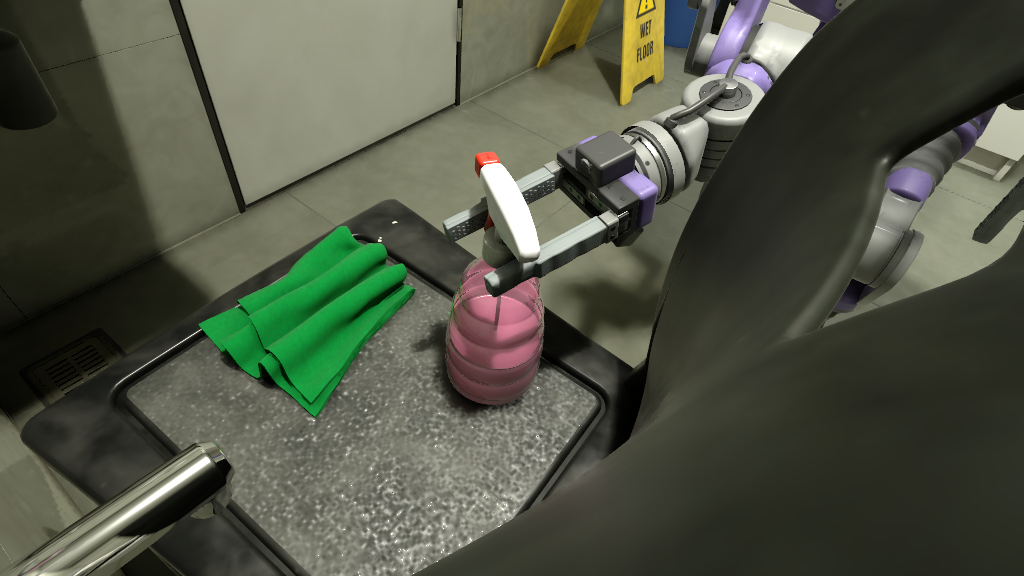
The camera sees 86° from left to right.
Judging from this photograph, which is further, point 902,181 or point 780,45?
point 902,181

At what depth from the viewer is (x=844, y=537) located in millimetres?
47

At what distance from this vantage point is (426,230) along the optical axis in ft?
2.13

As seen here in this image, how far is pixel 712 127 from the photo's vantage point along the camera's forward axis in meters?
0.44

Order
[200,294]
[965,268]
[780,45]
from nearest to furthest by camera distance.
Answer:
[780,45] < [200,294] < [965,268]

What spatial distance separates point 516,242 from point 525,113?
4.808ft

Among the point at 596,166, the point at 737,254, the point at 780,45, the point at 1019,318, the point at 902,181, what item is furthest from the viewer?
the point at 902,181

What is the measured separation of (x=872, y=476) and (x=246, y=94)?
4.308ft

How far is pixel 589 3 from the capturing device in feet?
6.20

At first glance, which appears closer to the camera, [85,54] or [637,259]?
[85,54]

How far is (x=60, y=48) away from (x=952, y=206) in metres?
2.12

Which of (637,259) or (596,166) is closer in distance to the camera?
(596,166)

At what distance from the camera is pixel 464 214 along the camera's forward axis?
0.43m

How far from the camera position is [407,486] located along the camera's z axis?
43.9 cm

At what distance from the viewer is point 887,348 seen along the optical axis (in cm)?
8.9

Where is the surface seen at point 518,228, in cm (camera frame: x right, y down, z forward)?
(0.4, -3.9, 36.2)

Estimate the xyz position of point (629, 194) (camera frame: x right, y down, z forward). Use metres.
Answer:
(0.088, -0.070, 0.413)

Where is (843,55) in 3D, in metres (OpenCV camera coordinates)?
(0.167, -0.117, 0.277)

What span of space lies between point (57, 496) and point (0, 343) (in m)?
0.42

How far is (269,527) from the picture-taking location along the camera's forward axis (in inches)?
16.08

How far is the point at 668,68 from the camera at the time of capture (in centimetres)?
206.0

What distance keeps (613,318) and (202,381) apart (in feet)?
2.77

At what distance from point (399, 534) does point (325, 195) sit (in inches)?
43.37
